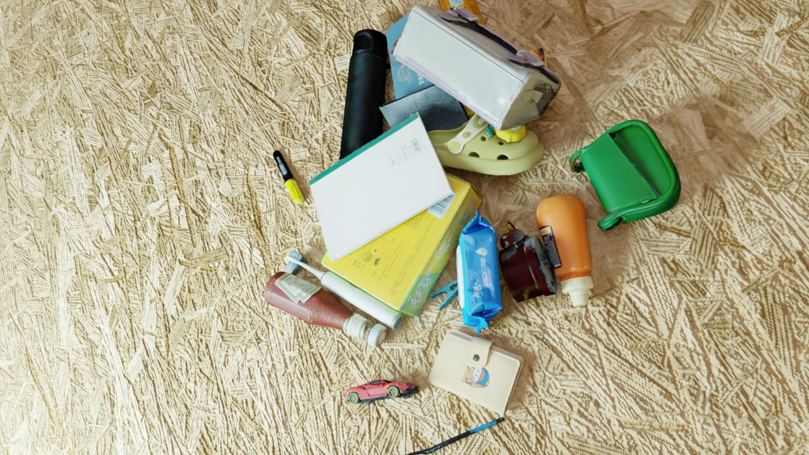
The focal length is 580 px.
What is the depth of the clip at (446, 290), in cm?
84.5
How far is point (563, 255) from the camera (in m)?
0.742
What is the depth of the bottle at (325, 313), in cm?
89.0
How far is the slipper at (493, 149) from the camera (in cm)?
83.9
